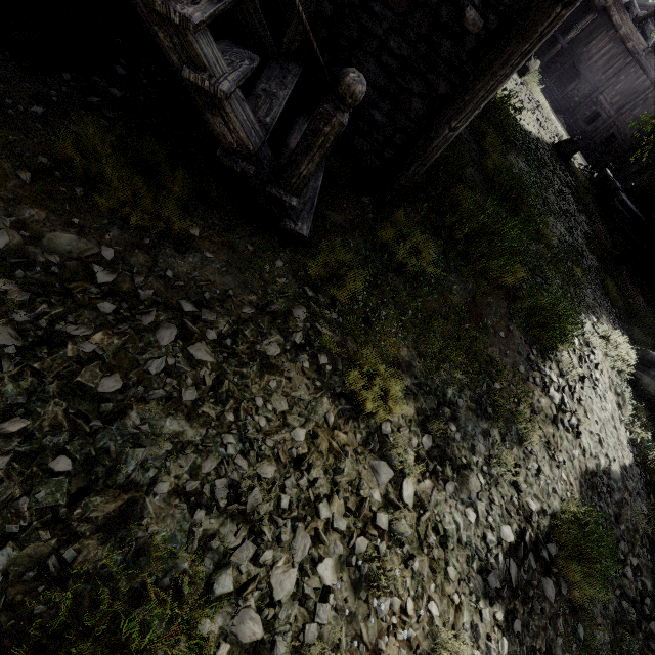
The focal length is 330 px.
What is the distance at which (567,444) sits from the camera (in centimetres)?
554

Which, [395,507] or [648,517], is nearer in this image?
[395,507]

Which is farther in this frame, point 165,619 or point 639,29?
point 639,29

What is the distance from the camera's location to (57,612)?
190 centimetres

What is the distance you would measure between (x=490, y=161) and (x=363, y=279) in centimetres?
620

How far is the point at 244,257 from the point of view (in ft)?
12.3

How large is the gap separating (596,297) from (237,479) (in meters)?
11.3

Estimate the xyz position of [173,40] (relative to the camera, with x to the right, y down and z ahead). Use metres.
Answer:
(-1.26, -2.34, 2.67)

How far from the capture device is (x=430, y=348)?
15.7 feet

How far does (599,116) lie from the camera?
1014 inches

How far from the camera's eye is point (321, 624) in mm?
2588

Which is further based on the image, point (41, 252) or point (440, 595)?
point (440, 595)

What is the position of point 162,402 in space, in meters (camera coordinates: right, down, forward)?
(-1.34, 0.61, 2.66)

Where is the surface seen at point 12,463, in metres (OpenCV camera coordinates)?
(-1.98, 0.85, 2.06)

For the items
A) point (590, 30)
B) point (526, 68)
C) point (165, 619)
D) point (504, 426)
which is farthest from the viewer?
point (590, 30)

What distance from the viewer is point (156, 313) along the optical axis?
2939 millimetres

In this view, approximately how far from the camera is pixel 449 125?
491 centimetres

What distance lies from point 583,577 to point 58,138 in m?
7.86

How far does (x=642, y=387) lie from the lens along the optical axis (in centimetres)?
809

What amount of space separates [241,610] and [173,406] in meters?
1.55

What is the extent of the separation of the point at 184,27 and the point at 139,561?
3.88 metres

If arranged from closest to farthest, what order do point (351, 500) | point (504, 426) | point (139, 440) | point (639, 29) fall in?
1. point (139, 440)
2. point (351, 500)
3. point (504, 426)
4. point (639, 29)

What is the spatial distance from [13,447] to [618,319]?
13.7m
